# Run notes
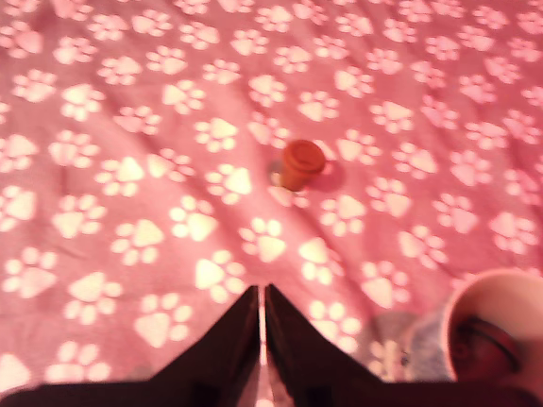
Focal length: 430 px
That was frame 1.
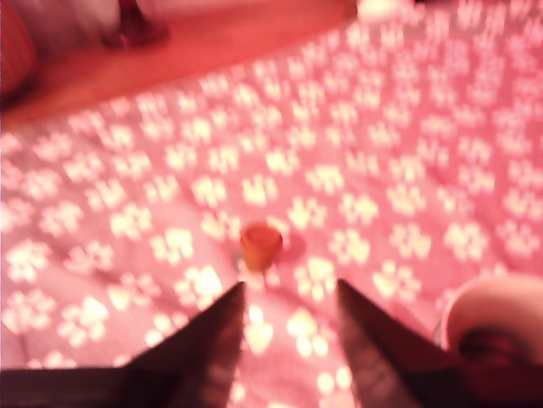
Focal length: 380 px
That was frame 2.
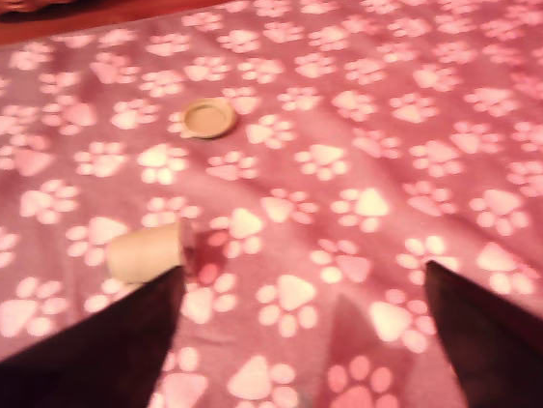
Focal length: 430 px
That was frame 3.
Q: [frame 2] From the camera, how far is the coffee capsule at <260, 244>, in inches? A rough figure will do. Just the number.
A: 10
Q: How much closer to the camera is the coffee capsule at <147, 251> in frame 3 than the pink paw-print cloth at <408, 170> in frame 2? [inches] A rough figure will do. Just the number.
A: 5
